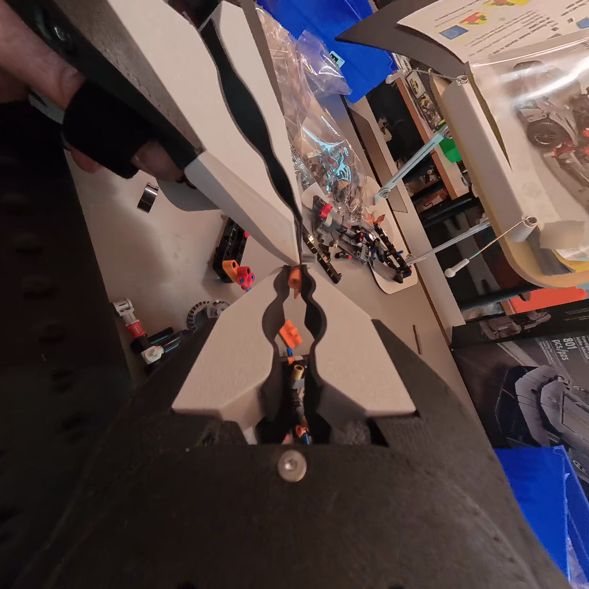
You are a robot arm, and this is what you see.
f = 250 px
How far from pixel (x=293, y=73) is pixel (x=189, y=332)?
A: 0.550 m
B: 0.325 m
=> B
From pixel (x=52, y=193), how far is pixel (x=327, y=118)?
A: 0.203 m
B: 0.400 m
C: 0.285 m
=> C
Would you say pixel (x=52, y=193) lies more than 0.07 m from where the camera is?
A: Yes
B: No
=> A
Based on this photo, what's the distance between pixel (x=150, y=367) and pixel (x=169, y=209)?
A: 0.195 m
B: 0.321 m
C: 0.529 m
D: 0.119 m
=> D
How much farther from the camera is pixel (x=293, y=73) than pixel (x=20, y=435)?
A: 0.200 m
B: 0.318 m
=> A
